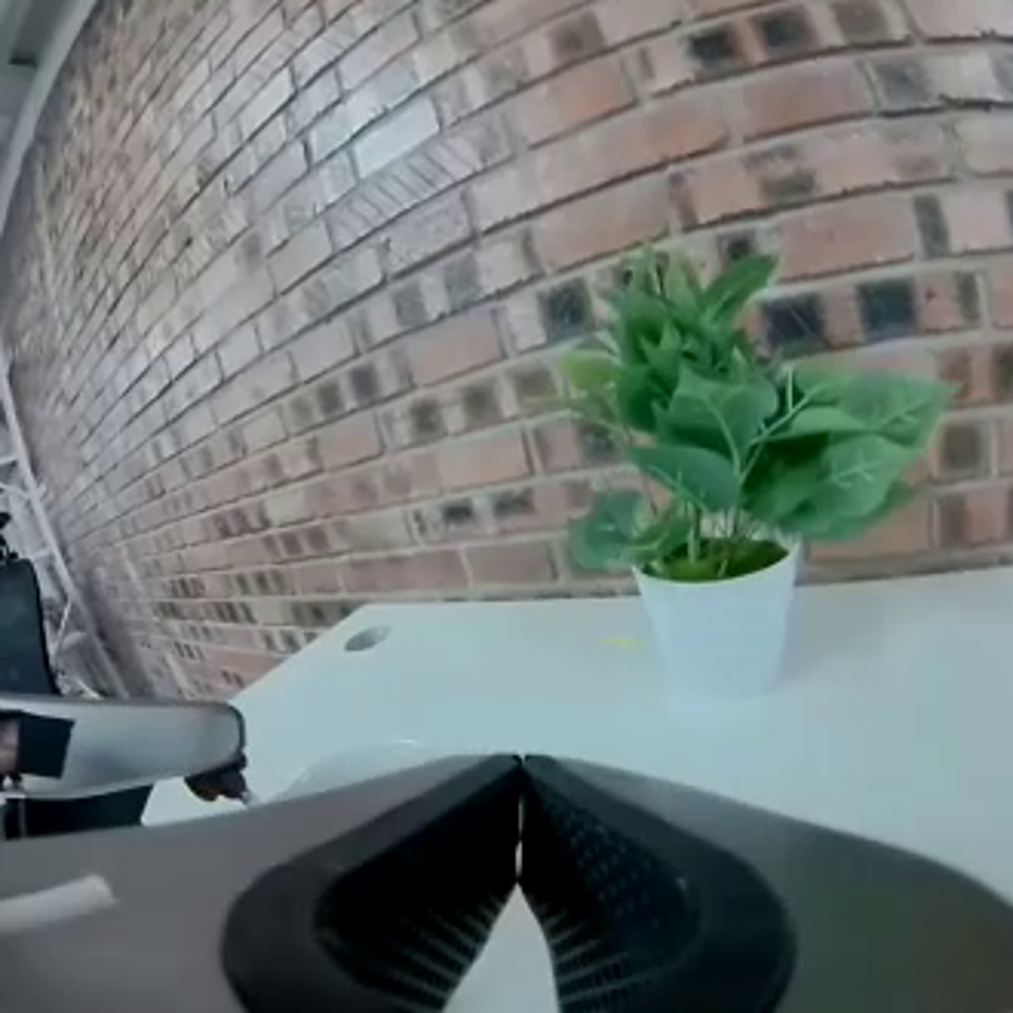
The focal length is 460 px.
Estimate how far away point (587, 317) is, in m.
0.387
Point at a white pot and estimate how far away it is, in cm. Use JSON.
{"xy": [722, 636], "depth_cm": 26.2}
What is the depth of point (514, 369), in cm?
43.4
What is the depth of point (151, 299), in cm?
65.4
